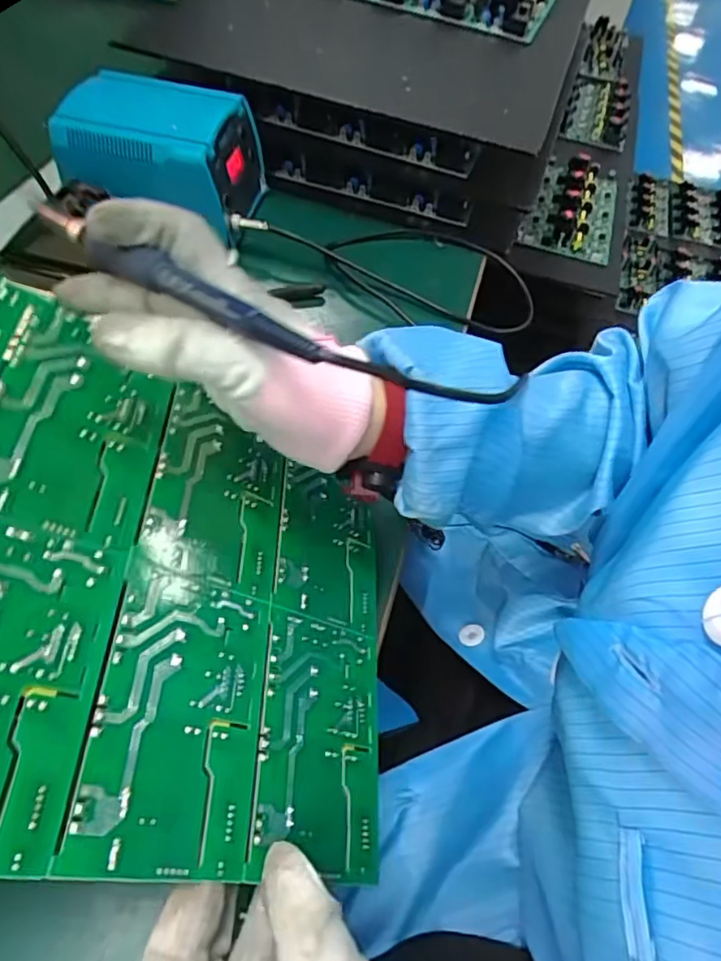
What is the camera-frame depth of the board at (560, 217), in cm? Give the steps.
Edge pixels: (587, 155), (560, 255)
Real size across the line of sight ≈ 18.1 cm
Size in the image = sqrt((587 - 560)^2 + (255 - 155)^2) = 104 px
Focal length ≈ 600 px
Distance = focal length * real size / size in the image = 600 * 18.1 / 104 = 104.4 cm
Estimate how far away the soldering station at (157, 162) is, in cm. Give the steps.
Edge pixels: (56, 108), (267, 189)
Real size across the line of sight ≈ 20.1 cm
Size in the image = sqrt((267 - 56)^2 + (189 - 108)^2) = 226 px
Distance = focal length * real size / size in the image = 600 * 20.1 / 226 = 53.4 cm
